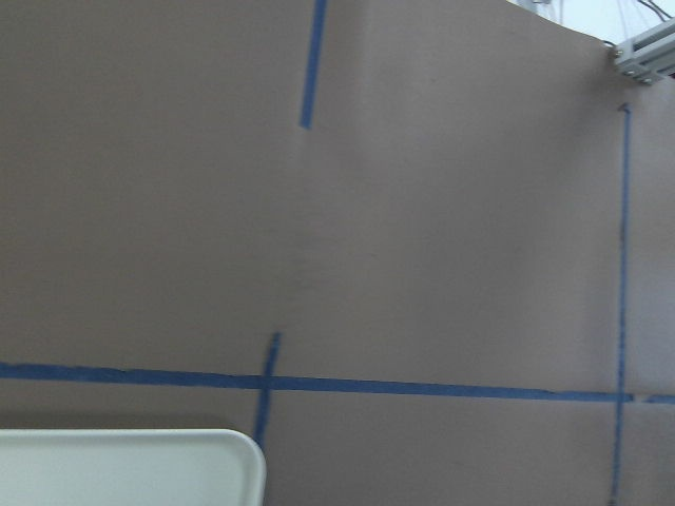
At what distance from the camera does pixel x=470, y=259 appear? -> About 18.2 in
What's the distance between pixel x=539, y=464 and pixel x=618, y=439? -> About 4.6 in
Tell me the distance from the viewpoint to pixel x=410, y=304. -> About 16.9 in
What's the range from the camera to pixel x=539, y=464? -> About 18.7 in
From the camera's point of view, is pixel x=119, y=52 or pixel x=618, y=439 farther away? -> Pixel x=618, y=439
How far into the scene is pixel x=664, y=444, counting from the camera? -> About 22.0 in
